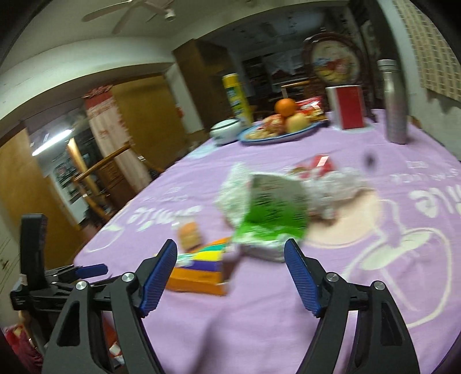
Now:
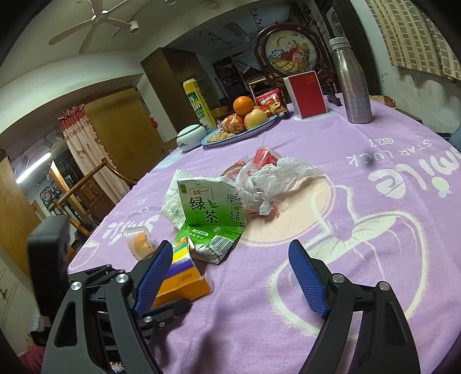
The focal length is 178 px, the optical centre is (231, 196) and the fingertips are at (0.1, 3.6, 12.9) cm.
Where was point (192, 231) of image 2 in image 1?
[254, 228]
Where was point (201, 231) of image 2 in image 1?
[263, 228]
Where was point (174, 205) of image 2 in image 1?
[233, 199]
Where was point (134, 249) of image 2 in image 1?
[180, 238]
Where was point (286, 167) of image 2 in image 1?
[350, 176]
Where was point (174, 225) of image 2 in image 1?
[225, 219]
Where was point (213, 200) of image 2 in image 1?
[282, 198]
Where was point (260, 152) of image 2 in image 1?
[318, 158]
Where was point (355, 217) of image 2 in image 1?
[402, 229]
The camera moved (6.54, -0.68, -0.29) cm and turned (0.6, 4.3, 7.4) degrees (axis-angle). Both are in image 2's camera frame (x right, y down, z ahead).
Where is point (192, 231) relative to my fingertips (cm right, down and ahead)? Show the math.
In image 1: (254, 228)
Lens distortion: small
Without the rotation = (254, 228) rotated by (-0.6, -4.3, -7.4) degrees = (245, 227)
Shift in x = 245 - 192 = 53 px
Pixels from centre = 245 - 231 = 14 px
Depth = (focal length · move right - pixels from centre · move ahead) / shift = (178 · 6.54 - 14 · (-0.29)) / 53 = (1164.12 - (-4.06)) / 53 = 1168.18 / 53 = 22.0 cm
Right of the camera ≈ -4.9 cm
Down from the camera ≈ 4.5 cm
Offset = (right, down, depth) - fingertips = (-4.9, 4.5, 22.0) - (0.1, 3.6, 12.9) = (-5.0, 0.9, 9.1) cm
Between the fingers? no
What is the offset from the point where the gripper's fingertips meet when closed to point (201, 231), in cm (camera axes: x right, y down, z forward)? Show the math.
In image 1: (263, 228)
Lens distortion: small
Without the rotation = (263, 228) rotated by (-0.6, -4.3, -7.4) degrees = (253, 226)
Shift in x = 253 - 201 = 52 px
Pixels from centre = 253 - 231 = 22 px
Depth = (focal length · move right - pixels from centre · move ahead) / shift = (178 · 6.54 - 22 · (-0.29)) / 52 = (1164.12 - (-6.38)) / 52 = 1170.5 / 52 = 22.5 cm
Right of the camera ≈ -3.9 cm
Down from the camera ≈ 4.6 cm
Offset = (right, down, depth) - fingertips = (-3.9, 4.6, 22.5) - (0.1, 3.6, 12.9) = (-4.0, 1.0, 9.6) cm
Between the fingers? no
